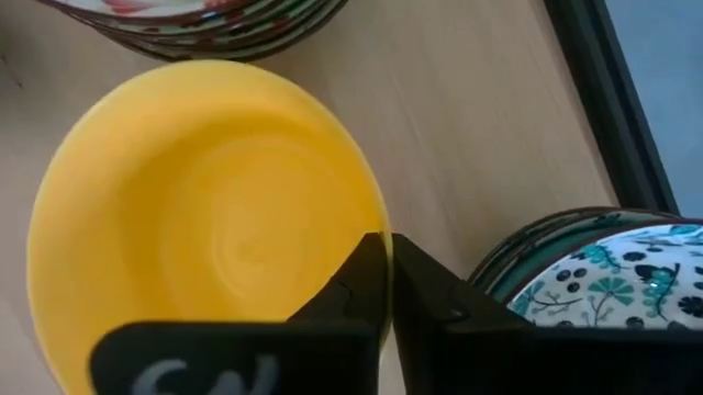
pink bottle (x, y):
Can't see any pink bottle.
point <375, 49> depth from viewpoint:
8.7 inches.
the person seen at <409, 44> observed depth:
No person in this image.
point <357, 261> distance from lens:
3.2 inches.
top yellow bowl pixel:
<210, 221>
